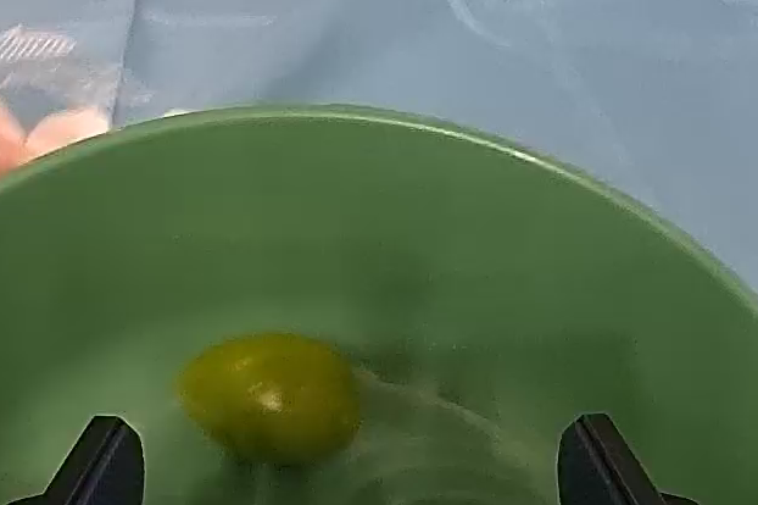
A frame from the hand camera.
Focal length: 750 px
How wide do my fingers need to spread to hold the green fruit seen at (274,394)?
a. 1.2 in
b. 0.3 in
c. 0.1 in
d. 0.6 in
a

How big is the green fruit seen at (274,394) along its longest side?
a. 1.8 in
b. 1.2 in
a

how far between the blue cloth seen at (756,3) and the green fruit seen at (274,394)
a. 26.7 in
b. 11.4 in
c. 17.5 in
c

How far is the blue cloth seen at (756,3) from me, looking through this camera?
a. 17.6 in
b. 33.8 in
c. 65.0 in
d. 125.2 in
a

